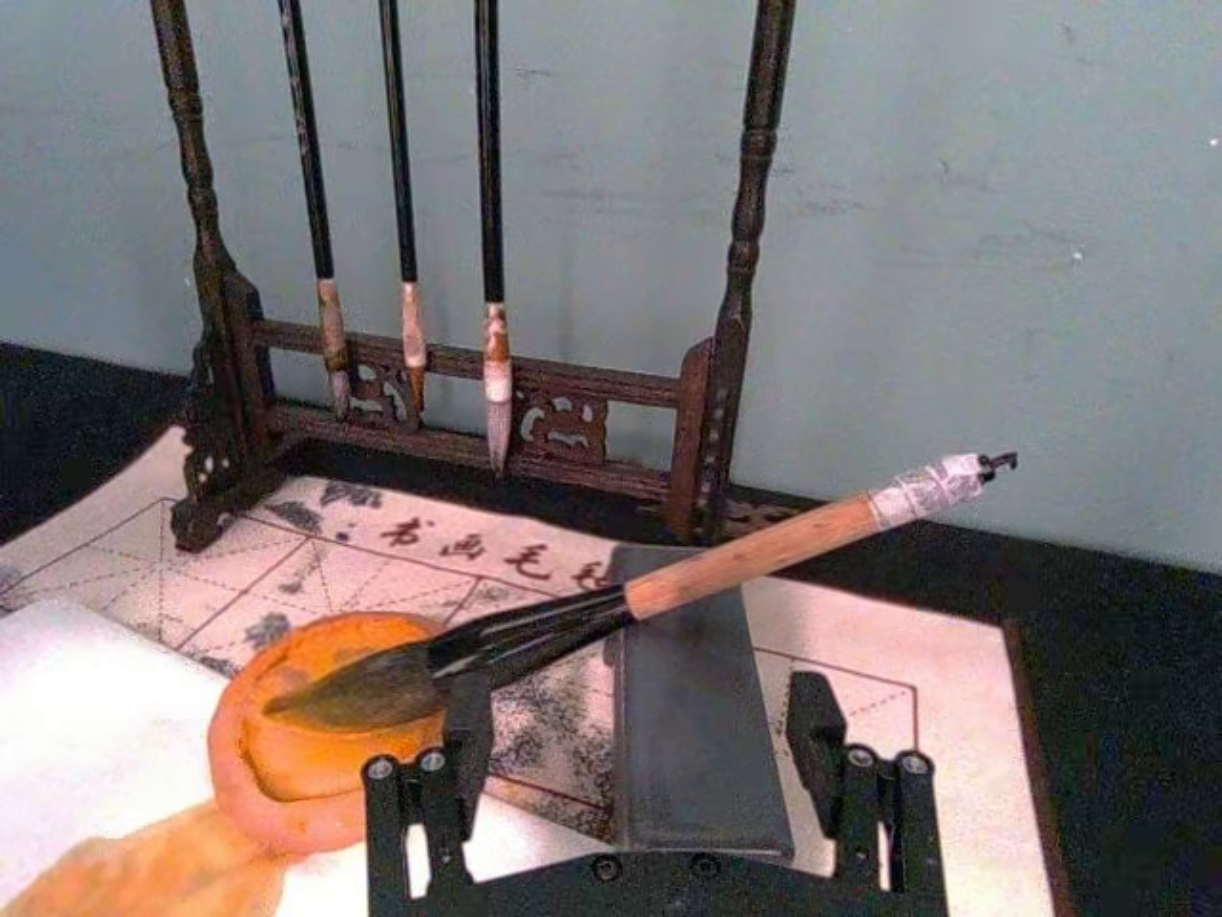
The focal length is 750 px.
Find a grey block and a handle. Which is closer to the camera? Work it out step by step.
Grey block: at (697, 782), depth ≈ 19.4 cm
Handle: at (948, 482), depth ≈ 21.6 cm
Comparison: 19.4 < 21.6
Closer to the camera: grey block
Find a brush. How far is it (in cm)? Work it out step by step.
Location: (392, 686)
Edge pixels: (291, 721), (983, 484)
Apparent size = √((983 - 291)² + (721 - 484)²) = 731 px
Actual size ≈ 24.0 cm
Depth = focal length · actual size / apparent size = 750 · 24.0 / 731 = 24.6 cm
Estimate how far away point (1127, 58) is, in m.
0.314
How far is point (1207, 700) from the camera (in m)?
0.314
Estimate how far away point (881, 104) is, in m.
0.350
